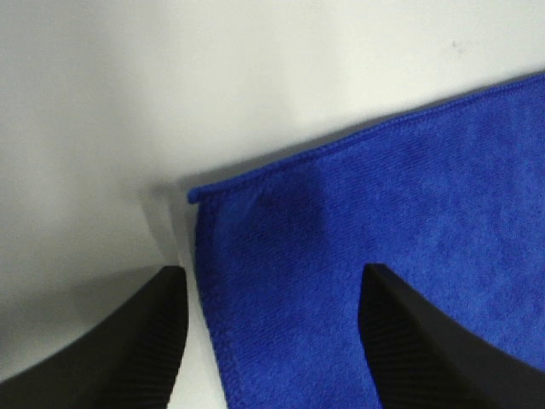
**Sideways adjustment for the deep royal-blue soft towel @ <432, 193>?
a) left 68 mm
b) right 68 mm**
b) right 68 mm

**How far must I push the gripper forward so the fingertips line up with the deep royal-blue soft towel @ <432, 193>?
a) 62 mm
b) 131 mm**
a) 62 mm

